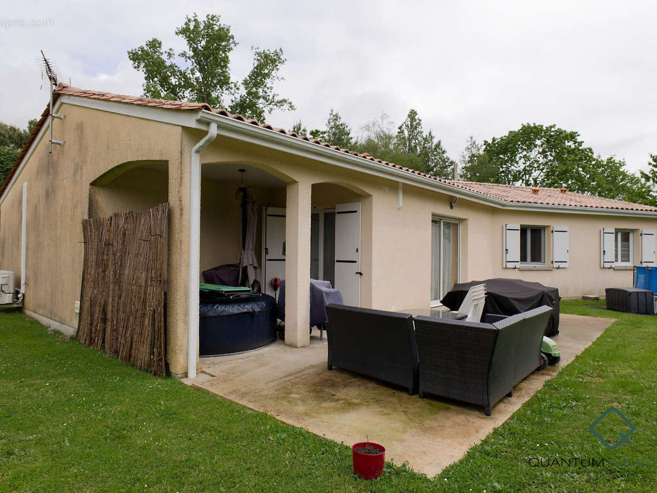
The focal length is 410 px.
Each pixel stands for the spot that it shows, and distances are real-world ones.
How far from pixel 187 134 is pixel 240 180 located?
3.27 metres

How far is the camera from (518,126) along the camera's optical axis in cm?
2892

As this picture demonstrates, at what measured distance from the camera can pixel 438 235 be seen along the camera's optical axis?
28.9 ft

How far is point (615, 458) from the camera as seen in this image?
2529mm

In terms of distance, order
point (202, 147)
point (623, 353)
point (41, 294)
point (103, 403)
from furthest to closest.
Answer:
point (41, 294) → point (623, 353) → point (202, 147) → point (103, 403)

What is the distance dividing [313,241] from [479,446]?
18.8 ft

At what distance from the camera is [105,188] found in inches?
234

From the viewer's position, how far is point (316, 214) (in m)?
8.05

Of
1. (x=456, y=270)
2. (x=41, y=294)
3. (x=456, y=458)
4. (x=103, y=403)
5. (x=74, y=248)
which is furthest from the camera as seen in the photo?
(x=456, y=270)

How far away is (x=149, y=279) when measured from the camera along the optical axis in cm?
434

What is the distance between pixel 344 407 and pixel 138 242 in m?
2.91

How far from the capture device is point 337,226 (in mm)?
7141

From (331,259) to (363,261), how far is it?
1.22m

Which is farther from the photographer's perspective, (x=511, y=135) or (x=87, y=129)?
(x=511, y=135)

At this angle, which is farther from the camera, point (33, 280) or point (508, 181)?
point (508, 181)

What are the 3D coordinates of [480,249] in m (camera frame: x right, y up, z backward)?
(3.69, -0.07, -9.93)

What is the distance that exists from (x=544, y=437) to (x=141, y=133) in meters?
4.84

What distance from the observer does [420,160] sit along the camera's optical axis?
27374 mm

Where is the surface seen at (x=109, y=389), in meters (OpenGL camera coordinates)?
(-2.05, -1.34, -3.84)

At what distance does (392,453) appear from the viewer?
8.63 ft

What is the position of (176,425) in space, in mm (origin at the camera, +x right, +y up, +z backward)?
(-1130, -1332, -3057)

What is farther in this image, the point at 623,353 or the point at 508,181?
the point at 508,181

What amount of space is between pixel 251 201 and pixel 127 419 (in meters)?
4.70
